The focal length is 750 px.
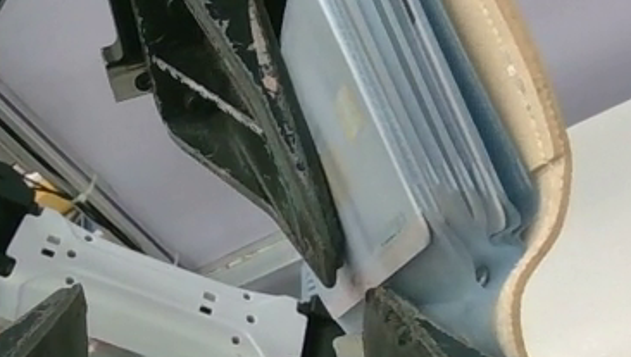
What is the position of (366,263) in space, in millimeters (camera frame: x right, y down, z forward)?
(10, 17, 153)

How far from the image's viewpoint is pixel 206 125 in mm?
206

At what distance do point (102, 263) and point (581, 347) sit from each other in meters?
0.343

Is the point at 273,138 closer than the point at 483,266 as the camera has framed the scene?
No

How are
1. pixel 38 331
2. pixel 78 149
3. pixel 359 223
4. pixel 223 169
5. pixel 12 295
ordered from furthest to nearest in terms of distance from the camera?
pixel 78 149 → pixel 12 295 → pixel 223 169 → pixel 359 223 → pixel 38 331

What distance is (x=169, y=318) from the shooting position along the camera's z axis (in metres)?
0.450

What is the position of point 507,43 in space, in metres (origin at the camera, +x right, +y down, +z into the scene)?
(0.029, -0.021, 0.120)

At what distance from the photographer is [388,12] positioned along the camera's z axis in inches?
4.97

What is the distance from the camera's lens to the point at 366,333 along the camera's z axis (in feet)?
0.484

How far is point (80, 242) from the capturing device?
45.2cm

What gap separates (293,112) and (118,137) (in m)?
0.631

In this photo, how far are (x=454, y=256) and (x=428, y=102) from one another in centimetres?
2.7

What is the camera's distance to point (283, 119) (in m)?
0.161

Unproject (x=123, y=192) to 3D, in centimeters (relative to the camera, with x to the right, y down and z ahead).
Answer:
(-21.3, 1.5, 80.6)

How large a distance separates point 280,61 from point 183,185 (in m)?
0.654

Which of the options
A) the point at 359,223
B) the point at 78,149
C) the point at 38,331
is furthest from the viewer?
the point at 78,149

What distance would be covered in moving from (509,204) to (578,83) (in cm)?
64.6

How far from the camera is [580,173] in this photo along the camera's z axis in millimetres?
663

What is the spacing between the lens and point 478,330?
0.424ft

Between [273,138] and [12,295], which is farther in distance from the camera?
[12,295]

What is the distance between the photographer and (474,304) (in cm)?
13.1

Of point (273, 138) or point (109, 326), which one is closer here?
point (273, 138)

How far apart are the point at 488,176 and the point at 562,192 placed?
0.011 meters
